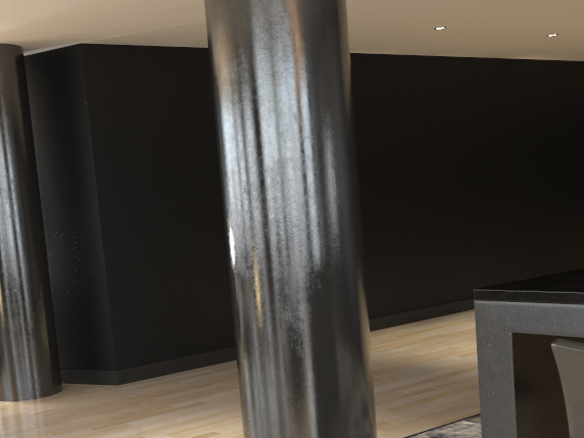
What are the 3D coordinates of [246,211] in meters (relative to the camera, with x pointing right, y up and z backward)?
(-0.18, 0.03, -3.55)

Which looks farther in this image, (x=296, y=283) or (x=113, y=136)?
(x=113, y=136)

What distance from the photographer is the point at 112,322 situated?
7.22 meters

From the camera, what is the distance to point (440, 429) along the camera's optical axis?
4.29 meters

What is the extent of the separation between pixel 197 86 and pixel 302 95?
4.48m

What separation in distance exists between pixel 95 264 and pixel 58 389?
1.05 metres

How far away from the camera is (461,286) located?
9965 millimetres

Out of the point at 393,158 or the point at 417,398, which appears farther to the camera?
the point at 393,158

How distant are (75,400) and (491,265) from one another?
5360 mm

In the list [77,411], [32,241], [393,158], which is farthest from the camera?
[393,158]

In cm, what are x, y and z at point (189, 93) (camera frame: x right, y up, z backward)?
(-88, 106, -779)

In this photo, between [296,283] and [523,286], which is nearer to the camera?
[523,286]

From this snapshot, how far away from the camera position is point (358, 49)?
8882 mm

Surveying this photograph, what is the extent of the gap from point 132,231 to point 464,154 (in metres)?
4.21

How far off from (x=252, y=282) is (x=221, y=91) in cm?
77

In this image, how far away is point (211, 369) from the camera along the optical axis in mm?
7616

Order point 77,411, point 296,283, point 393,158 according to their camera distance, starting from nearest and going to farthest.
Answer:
1. point 296,283
2. point 77,411
3. point 393,158

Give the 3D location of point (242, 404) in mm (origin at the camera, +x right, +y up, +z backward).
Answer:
(-209, -787, -3761)

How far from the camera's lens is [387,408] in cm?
571

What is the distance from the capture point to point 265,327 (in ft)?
11.6

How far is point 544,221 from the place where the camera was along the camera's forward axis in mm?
10935

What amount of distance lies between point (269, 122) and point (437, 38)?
5.55 m

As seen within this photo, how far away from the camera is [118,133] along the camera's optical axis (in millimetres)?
7344
